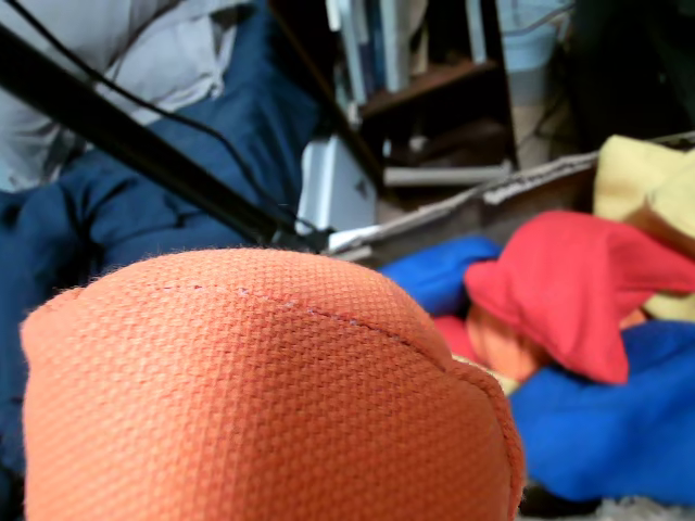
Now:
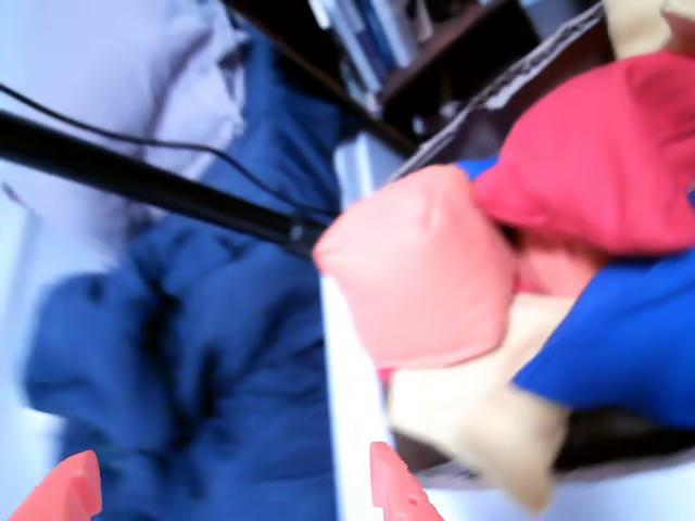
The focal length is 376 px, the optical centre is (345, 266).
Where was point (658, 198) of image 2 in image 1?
[606, 341]
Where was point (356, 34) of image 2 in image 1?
[359, 45]
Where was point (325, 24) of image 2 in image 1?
[335, 26]
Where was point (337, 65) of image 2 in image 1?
[332, 66]
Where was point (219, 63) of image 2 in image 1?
[212, 15]
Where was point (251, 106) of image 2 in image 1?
[234, 72]
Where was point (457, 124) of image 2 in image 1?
[456, 203]
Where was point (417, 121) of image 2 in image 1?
[387, 144]
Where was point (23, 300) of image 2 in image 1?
out of view
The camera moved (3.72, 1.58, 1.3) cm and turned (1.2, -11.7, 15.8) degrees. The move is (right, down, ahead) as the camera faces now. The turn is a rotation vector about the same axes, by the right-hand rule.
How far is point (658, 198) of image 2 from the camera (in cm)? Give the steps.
In image 1: (606, 341)
Lens distortion: small
Without the rotation = (606, 341) rotated by (-1.2, 11.7, -15.8) degrees = (756, 264)
Parallax in x = 756 − 658 = 98 px
Pixels from centre = 756 − 345 = 411 px
Depth = (focal length × move right − pixels from centre × move ahead) / parallax = (376 × 3.72 − 411 × 1.3) / 98 = (1398.72 − 534.3) / 98 = 864.42 / 98 = 8.8 cm
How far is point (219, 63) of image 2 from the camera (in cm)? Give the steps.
In image 1: (212, 15)
Lens distortion: small
Without the rotation = (212, 15) rotated by (-1.2, 11.7, -15.8) degrees = (238, 74)
Parallax in x = 238 − 219 = 19 px
Pixels from centre = 238 − 345 = -107 px
Depth = (focal length × move right − pixels from centre × move ahead) / parallax = (376 × 3.72 − (-107) × 1.3) / 19 = (1398.72 − (-139.1)) / 19 = 1537.82 / 19 = 80.9 cm
